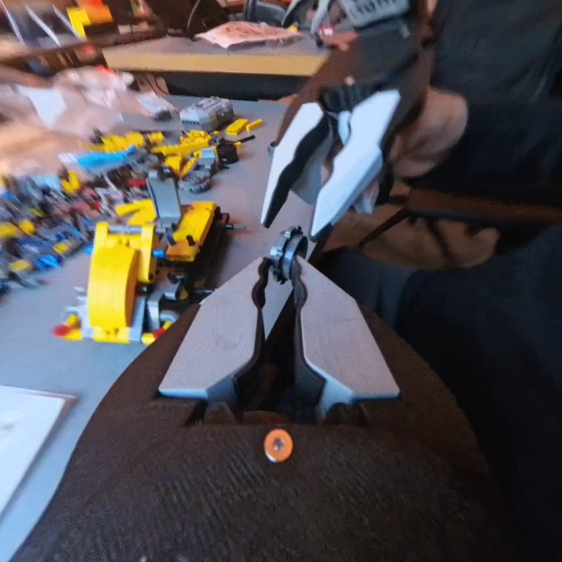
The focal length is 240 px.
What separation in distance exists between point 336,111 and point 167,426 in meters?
0.218

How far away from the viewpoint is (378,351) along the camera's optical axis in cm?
7.5

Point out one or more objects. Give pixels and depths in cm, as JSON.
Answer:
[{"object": "grey table", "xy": [243, 182], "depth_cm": 31.7}]

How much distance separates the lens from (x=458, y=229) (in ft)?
4.096

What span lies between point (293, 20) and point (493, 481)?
3.122 ft

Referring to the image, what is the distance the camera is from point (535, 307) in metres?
0.138

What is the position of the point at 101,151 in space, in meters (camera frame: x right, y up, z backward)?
(-0.303, 0.217, -0.397)

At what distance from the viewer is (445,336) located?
0.603 ft

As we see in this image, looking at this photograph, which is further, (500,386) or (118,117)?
(118,117)

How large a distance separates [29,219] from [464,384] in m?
0.446

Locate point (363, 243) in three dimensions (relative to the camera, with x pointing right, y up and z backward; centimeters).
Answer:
(40.1, 18.4, -114.7)

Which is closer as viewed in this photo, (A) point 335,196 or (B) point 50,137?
(A) point 335,196

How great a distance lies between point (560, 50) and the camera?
1.884ft

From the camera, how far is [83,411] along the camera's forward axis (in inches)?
5.64

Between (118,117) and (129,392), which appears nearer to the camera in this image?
(129,392)

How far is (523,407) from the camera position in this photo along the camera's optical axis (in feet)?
0.401

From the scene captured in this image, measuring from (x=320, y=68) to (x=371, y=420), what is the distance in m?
0.238

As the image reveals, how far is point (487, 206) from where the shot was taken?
0.975ft
